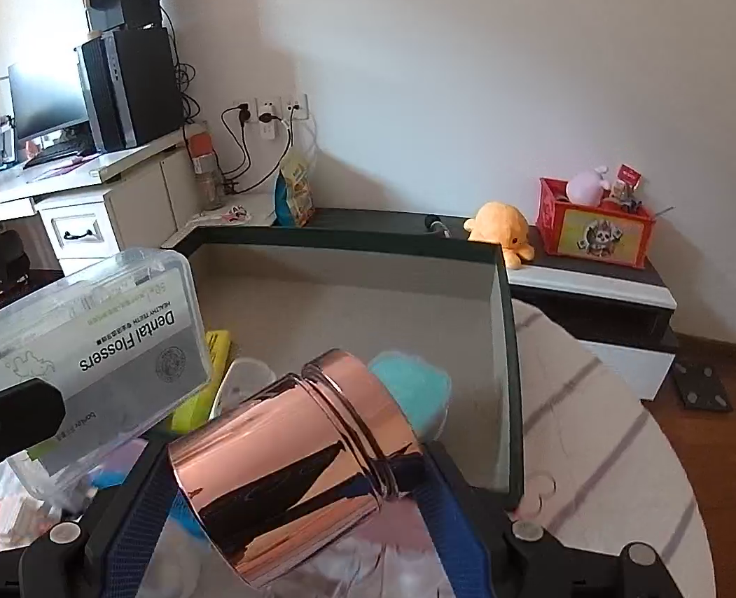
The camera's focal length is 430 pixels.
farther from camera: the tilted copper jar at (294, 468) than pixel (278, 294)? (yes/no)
No

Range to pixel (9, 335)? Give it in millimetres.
Approx. 94 mm

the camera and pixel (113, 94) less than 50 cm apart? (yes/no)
No

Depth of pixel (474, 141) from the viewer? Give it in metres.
Approx. 1.222 m

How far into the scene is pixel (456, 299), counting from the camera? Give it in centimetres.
Approx. 37.1 cm

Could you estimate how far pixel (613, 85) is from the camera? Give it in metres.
Approx. 1.030 m

